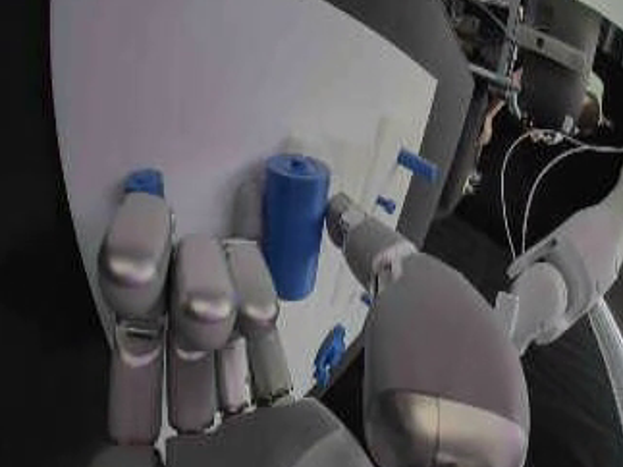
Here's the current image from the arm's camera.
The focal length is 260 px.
Question: What's the grasp width for the blue cylinder at pixel (x=294, y=186)? Answer in a sentence.
Answer: In reality, the blue cylinder at pixel (x=294, y=186) is 3 cm wide.

